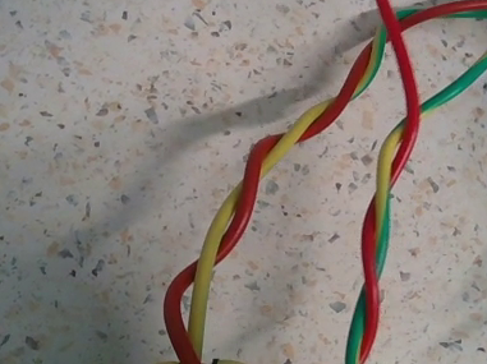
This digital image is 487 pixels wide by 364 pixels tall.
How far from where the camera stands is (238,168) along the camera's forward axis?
0.13 meters

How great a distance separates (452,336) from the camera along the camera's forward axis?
13.8cm

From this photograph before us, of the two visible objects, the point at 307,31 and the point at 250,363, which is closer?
the point at 250,363

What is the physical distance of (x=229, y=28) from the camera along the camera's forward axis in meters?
0.14

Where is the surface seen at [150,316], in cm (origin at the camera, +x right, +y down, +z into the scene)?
(-2.2, 3.2, 11.5)

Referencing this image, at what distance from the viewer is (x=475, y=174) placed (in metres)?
0.15

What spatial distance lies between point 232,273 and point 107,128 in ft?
0.15

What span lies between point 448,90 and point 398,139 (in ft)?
0.11

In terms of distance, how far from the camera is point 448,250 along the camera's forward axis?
14.2 cm

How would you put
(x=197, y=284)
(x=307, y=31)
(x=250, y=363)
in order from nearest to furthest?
(x=197, y=284)
(x=250, y=363)
(x=307, y=31)

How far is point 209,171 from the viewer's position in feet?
0.41

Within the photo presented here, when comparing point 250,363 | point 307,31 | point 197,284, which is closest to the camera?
point 197,284

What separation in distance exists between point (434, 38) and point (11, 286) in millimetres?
136

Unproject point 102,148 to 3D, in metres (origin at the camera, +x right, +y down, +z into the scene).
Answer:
(-0.034, -0.008, 0.119)

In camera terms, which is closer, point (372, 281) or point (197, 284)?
point (197, 284)

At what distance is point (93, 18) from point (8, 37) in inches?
0.85

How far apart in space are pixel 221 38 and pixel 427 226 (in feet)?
0.25

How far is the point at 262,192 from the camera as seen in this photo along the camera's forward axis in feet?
0.42

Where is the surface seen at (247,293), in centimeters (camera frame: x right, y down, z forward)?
(0.1, 2.8, 12.3)

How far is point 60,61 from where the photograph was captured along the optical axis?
0.12 metres

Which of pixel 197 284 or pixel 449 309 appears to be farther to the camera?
pixel 449 309

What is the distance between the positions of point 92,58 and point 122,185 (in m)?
0.03

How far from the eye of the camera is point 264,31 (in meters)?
0.14
